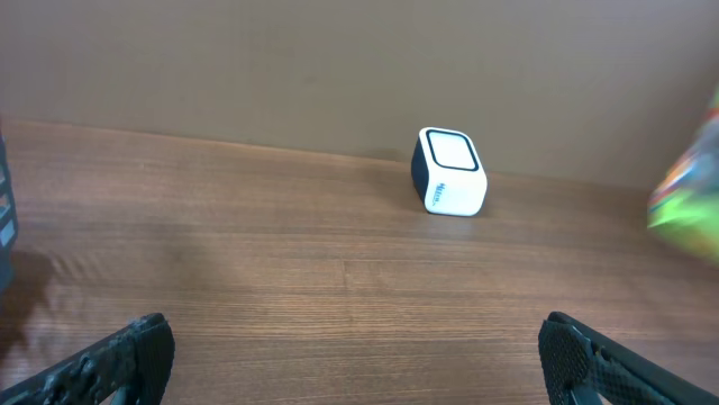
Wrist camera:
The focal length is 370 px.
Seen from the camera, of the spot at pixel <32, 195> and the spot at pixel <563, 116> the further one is the spot at pixel <563, 116>.
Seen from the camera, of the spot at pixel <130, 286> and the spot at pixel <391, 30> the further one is the spot at pixel <391, 30>.
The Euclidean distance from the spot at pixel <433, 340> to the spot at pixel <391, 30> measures 44.0 cm.
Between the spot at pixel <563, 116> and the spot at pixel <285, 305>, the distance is 60.7 cm.
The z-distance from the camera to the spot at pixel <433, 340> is 32.8 cm.
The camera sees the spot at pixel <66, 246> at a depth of 34.0 cm.
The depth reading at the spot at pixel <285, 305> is 33.0 cm.
